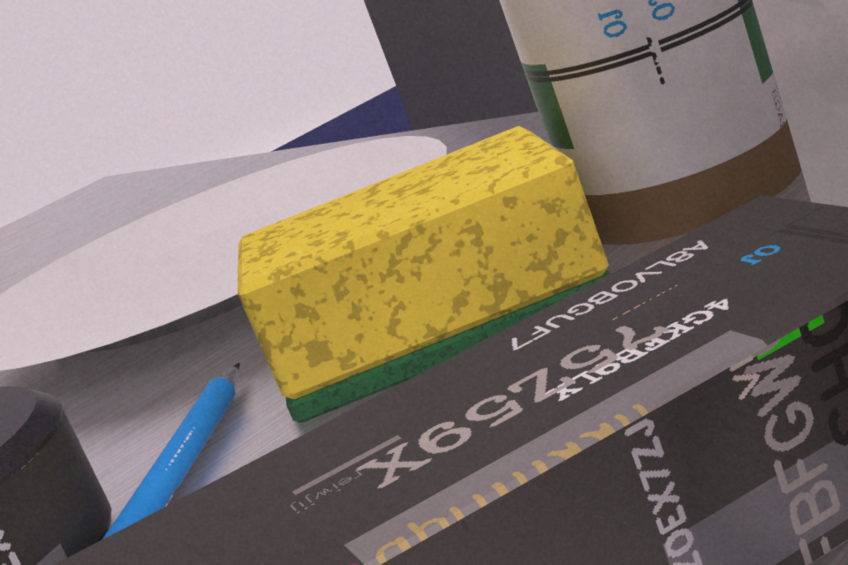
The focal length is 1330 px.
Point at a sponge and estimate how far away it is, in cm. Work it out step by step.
Pixel: (416, 268)
Opposite edges: (256, 335), (586, 203)
Size in the image = sqrt((586 - 256)^2 + (335 - 203)^2) = 355 px
Physical size ≈ 8.5 cm
Depth = focal length * physical size / size in the image = 1330 * 8.5 / 355 = 31.8 cm
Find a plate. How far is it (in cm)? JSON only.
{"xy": [180, 256], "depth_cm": 53.1}
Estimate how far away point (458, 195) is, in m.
0.32
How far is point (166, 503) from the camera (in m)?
0.30
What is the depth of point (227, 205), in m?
0.56
